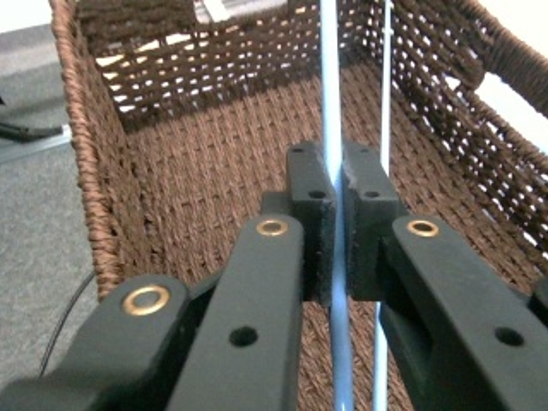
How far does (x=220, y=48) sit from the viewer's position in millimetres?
324

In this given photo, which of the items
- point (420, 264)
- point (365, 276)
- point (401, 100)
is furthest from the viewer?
point (401, 100)

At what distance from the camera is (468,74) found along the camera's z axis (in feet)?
0.86

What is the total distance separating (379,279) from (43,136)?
1.43 m

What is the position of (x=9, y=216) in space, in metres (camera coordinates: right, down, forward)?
(-0.745, 0.031, 1.102)

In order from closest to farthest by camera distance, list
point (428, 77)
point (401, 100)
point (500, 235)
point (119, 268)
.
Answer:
point (119, 268) → point (500, 235) → point (428, 77) → point (401, 100)

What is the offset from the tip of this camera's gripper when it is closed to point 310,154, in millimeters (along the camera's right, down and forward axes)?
(-2, -10, 1)

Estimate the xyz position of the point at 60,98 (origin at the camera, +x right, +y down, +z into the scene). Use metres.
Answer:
(-0.750, -0.379, 1.365)

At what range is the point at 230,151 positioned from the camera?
0.31 m

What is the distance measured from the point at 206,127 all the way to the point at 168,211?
0.292ft

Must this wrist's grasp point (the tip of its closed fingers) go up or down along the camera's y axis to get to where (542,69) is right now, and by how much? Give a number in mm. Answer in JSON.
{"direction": "up", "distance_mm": 78}

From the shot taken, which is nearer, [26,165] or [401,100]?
[401,100]

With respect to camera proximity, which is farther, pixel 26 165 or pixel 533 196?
pixel 26 165

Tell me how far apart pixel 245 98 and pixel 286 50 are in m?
0.06

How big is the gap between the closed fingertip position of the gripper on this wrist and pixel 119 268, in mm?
79

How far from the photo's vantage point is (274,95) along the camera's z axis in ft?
1.15

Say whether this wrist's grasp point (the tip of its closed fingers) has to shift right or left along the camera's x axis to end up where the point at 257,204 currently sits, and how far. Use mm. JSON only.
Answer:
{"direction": "left", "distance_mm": 24}

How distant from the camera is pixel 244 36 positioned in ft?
1.06

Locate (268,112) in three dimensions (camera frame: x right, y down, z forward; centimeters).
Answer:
(-0.5, -8.5, 33.9)

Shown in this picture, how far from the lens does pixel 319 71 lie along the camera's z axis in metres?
0.37

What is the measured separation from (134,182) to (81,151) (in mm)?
123

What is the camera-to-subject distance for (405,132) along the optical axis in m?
0.32

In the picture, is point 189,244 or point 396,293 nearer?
point 396,293

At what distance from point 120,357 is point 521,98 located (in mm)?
270

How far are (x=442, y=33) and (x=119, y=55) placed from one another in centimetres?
24.9

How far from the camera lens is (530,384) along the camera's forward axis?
4.4cm

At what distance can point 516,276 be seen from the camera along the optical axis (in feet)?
0.80
